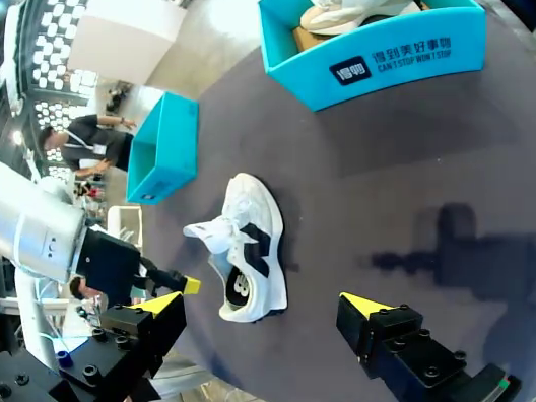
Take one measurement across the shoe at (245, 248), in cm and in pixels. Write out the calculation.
Actual span ≈ 14.7 cm
Edges: (210, 264), (283, 232)
Span in the image = sqrt((283 - 210)^2 + (264 - 232)^2) = 80 px
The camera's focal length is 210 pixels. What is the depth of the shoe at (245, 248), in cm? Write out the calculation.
Distance from the camera = focal length * actual span / span in the image = 210 * 14.7 / 80 = 38.6 cm
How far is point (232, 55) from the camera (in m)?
1.929
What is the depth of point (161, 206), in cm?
81.0
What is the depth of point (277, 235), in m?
0.399
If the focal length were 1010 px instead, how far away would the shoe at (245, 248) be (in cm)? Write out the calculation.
Distance from the camera = focal length * actual span / span in the image = 1010 * 14.7 / 80 = 185.6 cm
